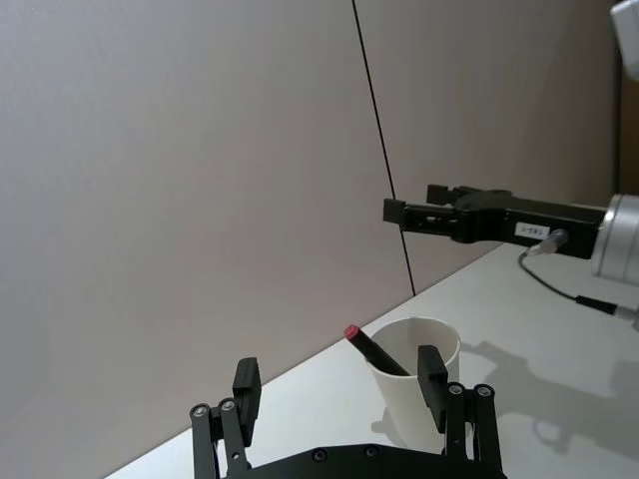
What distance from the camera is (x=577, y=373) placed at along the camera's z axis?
0.42 m

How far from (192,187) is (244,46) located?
6.46 inches

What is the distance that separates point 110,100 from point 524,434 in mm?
507

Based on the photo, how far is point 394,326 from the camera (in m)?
0.39

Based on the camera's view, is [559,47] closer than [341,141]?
No

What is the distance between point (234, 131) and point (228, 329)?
0.775ft

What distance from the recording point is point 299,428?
43.4 cm

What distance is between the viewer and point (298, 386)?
0.50 meters

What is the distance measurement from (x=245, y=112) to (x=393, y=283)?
0.33m

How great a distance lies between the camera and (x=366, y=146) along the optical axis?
1.730 ft

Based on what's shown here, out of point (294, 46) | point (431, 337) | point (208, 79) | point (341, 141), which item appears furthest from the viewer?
point (341, 141)

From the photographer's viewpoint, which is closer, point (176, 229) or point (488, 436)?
point (488, 436)

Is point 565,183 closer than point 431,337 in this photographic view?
No

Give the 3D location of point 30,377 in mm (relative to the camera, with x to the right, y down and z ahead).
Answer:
(-289, 143, 387)

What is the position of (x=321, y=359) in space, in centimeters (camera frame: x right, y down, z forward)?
(0.1, 17.1, 53.3)

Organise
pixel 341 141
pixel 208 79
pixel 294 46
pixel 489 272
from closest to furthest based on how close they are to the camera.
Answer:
pixel 208 79, pixel 294 46, pixel 341 141, pixel 489 272

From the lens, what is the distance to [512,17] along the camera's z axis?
596 millimetres

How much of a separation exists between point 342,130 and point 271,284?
0.22 meters

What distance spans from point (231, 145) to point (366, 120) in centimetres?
18.6

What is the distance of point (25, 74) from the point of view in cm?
34.3

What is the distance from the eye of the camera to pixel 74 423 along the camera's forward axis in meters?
0.41

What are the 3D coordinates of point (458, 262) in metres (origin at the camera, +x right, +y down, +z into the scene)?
(0.229, 0.049, 0.655)

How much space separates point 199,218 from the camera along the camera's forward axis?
0.44m
